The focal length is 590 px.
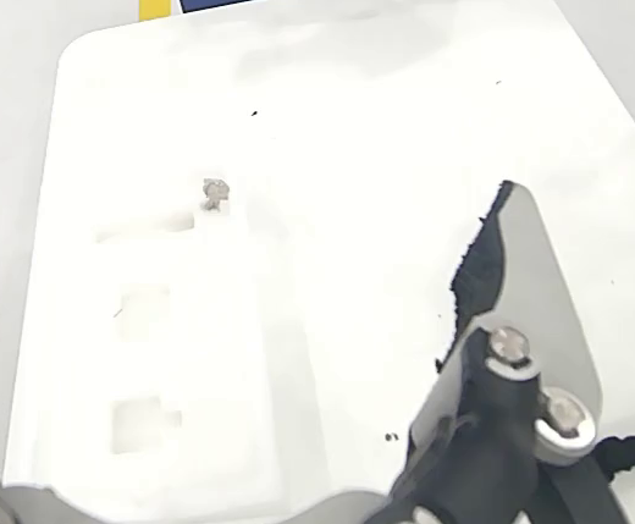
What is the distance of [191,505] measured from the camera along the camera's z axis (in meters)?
0.424

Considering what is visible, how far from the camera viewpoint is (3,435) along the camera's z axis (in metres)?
1.031

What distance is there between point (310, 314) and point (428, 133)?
22.5cm

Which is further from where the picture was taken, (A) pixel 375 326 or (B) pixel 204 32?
(B) pixel 204 32

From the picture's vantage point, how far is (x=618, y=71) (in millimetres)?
1428

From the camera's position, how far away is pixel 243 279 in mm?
534

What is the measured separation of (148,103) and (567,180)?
17.09 inches

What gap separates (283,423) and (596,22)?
143.4 cm

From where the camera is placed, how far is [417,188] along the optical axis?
0.576 meters

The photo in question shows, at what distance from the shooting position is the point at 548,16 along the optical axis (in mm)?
670

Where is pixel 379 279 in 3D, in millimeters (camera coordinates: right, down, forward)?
(52, 13, 535)

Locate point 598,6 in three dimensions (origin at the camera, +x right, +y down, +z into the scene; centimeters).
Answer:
(71.0, -63.9, 152.2)

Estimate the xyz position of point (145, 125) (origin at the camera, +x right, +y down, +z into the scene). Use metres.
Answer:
(-0.189, -0.150, 0.625)

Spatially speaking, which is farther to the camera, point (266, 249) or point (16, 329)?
point (16, 329)

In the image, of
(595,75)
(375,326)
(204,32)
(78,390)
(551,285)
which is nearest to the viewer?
(551,285)

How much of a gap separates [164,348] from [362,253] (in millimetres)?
193

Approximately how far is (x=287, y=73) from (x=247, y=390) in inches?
14.35

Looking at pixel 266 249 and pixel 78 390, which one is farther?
pixel 266 249

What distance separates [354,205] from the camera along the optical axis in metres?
0.570

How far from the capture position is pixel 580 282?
530mm

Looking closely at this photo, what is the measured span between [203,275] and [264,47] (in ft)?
1.042

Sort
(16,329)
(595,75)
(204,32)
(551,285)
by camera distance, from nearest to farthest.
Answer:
(551,285) → (595,75) → (204,32) → (16,329)

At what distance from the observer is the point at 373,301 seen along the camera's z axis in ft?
1.723
